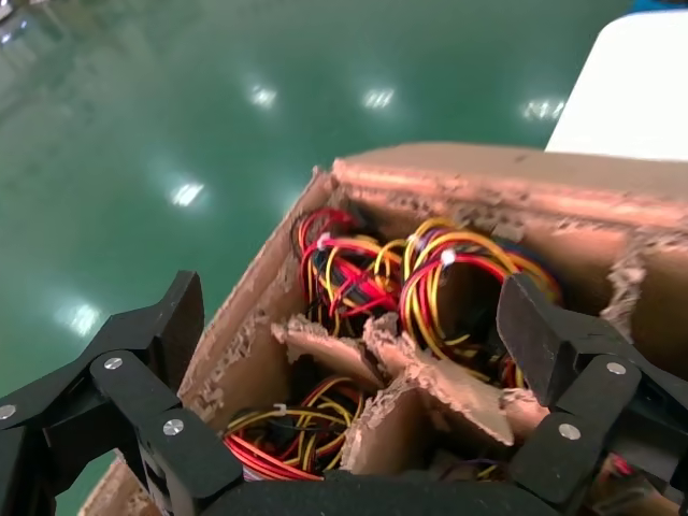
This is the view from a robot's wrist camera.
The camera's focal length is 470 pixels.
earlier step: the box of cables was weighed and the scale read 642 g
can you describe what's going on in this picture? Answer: a worn cardboard box with torn dividers sits below a black gripper, and bundles of colourful wires are tucked into its compartments. behind it there's a shiny floor with light reflecting off it, and something white is at the upper right.
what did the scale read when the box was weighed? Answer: 642 g
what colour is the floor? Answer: the floor is green.
How far away does the spot seen at (455, 283) sit from the point where this was shot in mm? Leave out the unit. Answer: 228
Guess how far the point at (670, 198) is from the lens. (Unit: mm) Leave out the unit. Answer: 212
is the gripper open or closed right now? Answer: it's open
Where along the depth axis is the point at (131, 406), counting from the camera in mm? Leave out the unit. Answer: 90
is the point at (638, 115) nearer to camera compared to the point at (421, 431) Answer: no
